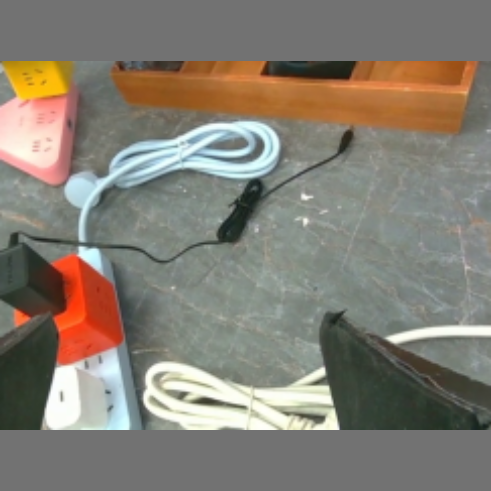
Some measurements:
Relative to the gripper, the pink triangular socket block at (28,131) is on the left.
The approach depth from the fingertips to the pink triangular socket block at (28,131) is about 370 millimetres.
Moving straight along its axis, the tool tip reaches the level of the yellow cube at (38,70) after 400 millimetres.
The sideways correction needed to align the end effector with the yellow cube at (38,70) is 165 millimetres to the left.
